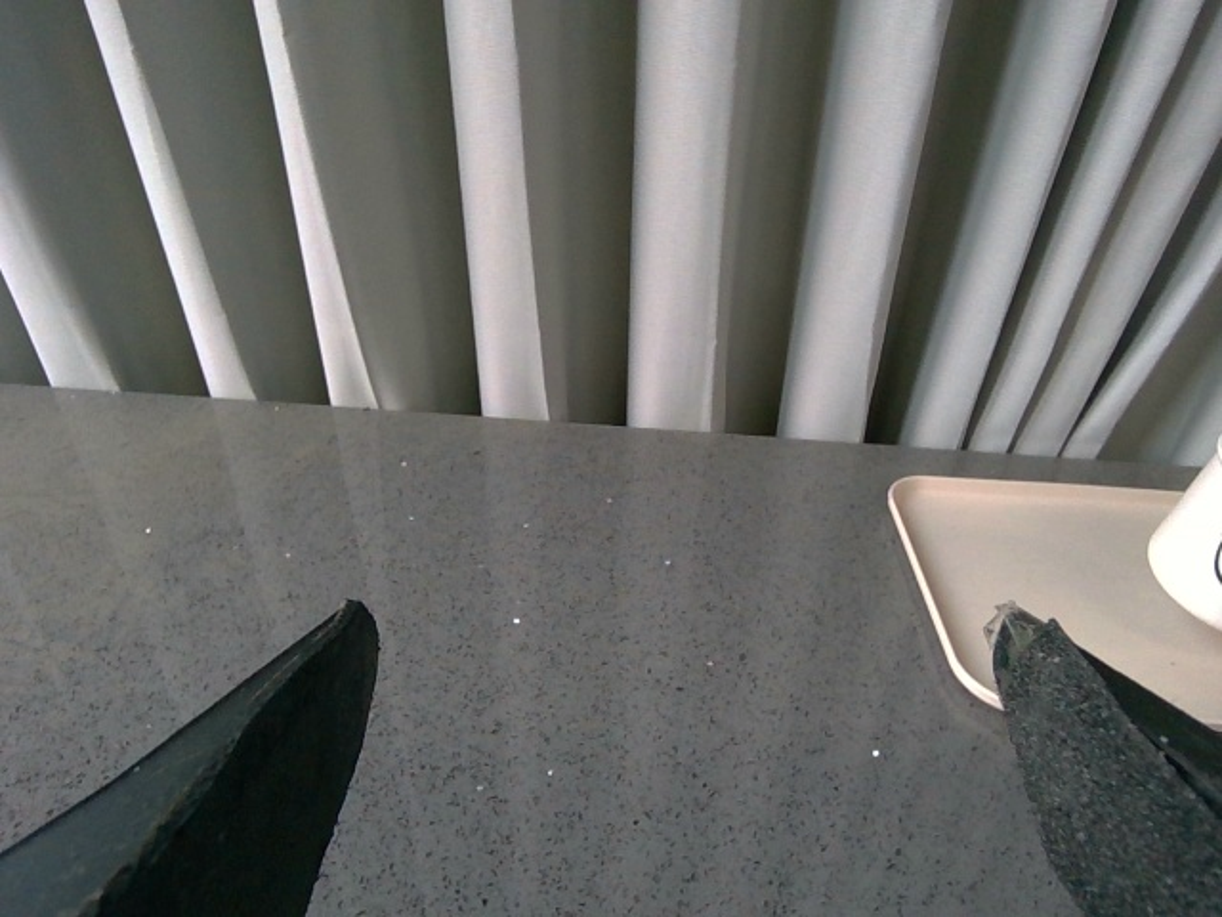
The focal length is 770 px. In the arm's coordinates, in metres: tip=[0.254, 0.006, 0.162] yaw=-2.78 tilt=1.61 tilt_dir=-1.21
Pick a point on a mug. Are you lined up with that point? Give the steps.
Mug: pixel (1186, 545)
Spot straight below the gripper: below the image
Gap right in the image ≈ 0.297 m
Gap up in the image ≈ 0.251 m
Image right, in the arm's axes = (cos(yaw), sin(yaw)) = (cos(-2.78), sin(-2.78)) = (-0.935, -0.354)
Image up, in the arm's axes = (-sin(yaw), cos(yaw)) = (0.354, -0.935)
Move = gap right · image right + gap up · image up = 0.297 · (-0.935, -0.354) + 0.251 · (0.354, -0.935) = (-0.189, -0.340) m
Goal = tip + move = (0.254, 0.006) + (-0.189, -0.340) = (0.065, -0.334) m
Distance to move = √((-0.189)² + (-0.340)²) = 0.389 m
Lined up (within 0.02 m)? 0.389 ≥ 0.02, so no
